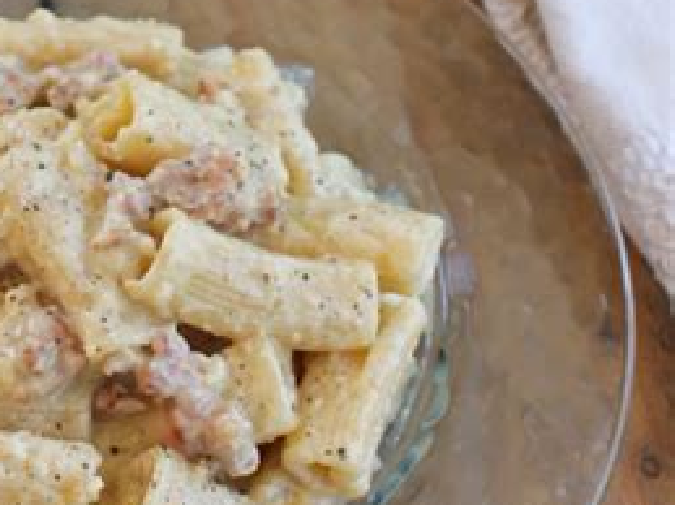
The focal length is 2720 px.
| est. length of the cooked pasta tube located at column 256, row 290 (inches) | 2.2 |
| the cooked pasta tube located at column 256, row 290 breadth (inches) | 0.8 |
| the crumbled sausage located at column 196, row 404 observed depth (inches) | 23.5 |
